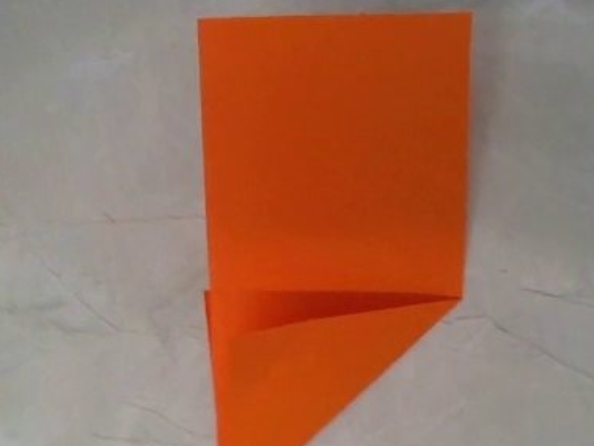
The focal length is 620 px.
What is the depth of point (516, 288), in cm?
22.0
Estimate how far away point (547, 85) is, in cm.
22.1
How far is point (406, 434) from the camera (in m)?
0.23
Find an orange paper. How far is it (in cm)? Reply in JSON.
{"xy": [335, 116], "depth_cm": 21.8}
